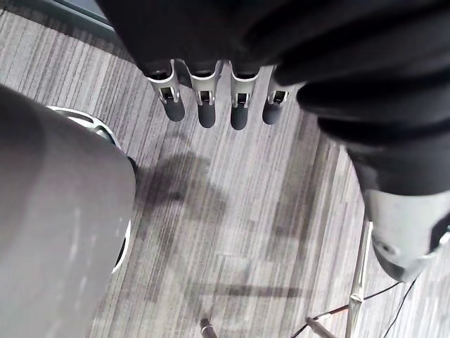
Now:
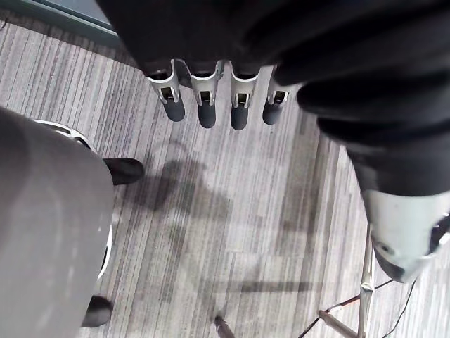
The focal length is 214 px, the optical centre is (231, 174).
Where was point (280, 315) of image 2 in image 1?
[267, 320]
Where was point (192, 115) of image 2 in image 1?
[190, 114]
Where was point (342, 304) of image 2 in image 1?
[330, 312]
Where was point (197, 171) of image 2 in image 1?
[190, 171]
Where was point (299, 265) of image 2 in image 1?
[289, 271]
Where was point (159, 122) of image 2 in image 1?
[155, 120]
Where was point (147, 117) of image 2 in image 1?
[142, 115]
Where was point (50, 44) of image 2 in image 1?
[48, 34]
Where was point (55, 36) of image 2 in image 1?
[53, 27]
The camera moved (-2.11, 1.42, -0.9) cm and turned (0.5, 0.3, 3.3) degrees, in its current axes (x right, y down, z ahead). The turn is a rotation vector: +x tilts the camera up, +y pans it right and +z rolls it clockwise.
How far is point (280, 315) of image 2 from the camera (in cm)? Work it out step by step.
In image 1: (267, 320)
Lens distortion: small
Corrected for the turn = (267, 320) rotated by (-0.5, -0.3, -3.3) degrees = (274, 320)
Parallax in x = 274 - 280 = -6 px, too small to triangulate
Estimated depth: about 72.6 cm
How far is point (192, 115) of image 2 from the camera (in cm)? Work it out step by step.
In image 1: (190, 114)
Lens distortion: small
Corrected for the turn = (190, 114) rotated by (-0.5, -0.3, -3.3) degrees = (186, 118)
Parallax in x = 186 - 192 = -6 px, too small to triangulate
Estimated depth: about 62.6 cm
